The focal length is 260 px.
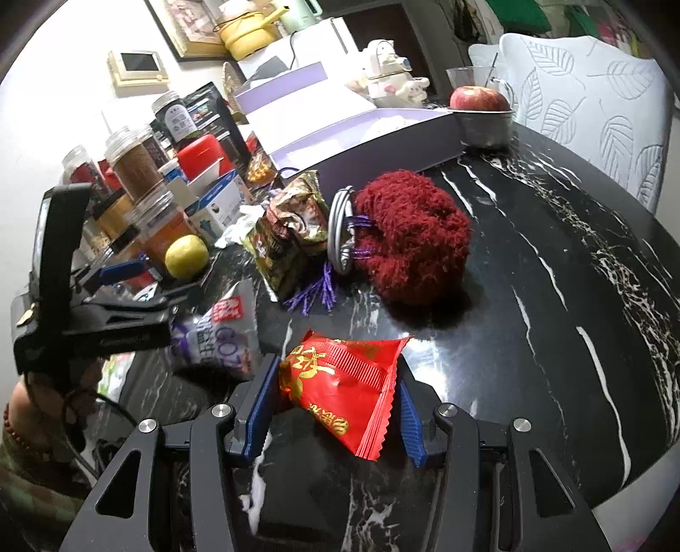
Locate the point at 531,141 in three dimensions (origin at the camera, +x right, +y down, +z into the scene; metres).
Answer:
(0.276, -0.209, 0.245)

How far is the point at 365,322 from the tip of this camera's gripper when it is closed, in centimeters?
3.7

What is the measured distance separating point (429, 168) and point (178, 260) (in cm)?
31.9

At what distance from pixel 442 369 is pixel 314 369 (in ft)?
0.213

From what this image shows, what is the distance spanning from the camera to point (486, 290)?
137mm

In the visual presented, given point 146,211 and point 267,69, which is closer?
point 146,211

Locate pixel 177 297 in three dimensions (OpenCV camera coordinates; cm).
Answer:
(-11.7, 0.6, 16.9)

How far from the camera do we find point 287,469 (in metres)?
0.109

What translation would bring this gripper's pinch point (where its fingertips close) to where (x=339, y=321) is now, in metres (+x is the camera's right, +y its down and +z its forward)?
(0.002, -0.016, 0.037)

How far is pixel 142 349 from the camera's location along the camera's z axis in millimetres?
123

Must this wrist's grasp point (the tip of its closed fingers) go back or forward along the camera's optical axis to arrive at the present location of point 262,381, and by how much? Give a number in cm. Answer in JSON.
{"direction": "back", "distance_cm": 3.7}

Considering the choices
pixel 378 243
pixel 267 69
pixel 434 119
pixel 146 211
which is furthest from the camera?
pixel 267 69

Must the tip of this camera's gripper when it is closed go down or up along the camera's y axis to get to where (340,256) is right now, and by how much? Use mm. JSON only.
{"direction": "up", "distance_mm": 58}

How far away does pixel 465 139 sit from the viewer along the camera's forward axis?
256mm

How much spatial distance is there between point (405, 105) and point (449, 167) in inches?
9.26

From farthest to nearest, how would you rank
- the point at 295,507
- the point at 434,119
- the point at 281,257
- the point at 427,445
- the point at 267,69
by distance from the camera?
1. the point at 267,69
2. the point at 434,119
3. the point at 281,257
4. the point at 295,507
5. the point at 427,445

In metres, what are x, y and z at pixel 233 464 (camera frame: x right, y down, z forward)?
(-0.030, 0.052, 0.062)

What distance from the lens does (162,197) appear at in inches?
11.32

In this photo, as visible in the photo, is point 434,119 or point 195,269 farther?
point 195,269

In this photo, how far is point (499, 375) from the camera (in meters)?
0.102

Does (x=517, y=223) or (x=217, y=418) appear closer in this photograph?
(x=217, y=418)

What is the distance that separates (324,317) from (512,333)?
0.383 feet

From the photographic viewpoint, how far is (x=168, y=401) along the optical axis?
171mm

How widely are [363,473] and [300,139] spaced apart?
464 millimetres

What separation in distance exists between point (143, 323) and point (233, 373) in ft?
0.209

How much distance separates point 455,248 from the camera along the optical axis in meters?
0.119

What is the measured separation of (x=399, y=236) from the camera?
0.125 metres
